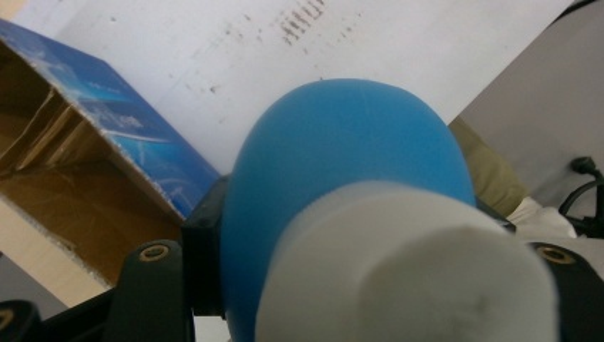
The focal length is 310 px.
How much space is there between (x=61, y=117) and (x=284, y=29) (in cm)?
26.7

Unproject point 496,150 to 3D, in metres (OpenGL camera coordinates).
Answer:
(0.669, 0.072, -1.060)

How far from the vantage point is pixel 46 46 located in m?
0.296

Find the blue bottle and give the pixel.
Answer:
[342,164]

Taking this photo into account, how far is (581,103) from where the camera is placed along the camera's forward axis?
3.423ft

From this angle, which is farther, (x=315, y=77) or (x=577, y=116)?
(x=577, y=116)

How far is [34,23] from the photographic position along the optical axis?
1.304ft

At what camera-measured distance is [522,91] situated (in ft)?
3.391

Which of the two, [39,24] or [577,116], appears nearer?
[39,24]

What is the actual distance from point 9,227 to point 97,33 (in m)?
0.309

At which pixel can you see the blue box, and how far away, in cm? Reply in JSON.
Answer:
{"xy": [107, 156], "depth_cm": 40.4}

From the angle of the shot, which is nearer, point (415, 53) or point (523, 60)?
point (415, 53)

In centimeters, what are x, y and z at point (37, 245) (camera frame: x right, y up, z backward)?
(-38.7, -10.9, -44.8)

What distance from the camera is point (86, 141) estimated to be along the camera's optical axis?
340 millimetres

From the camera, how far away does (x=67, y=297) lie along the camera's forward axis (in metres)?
0.460

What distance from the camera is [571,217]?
1029 mm

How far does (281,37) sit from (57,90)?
0.835 ft

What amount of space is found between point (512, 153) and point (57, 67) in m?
1.232

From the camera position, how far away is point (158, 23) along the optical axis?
0.399m
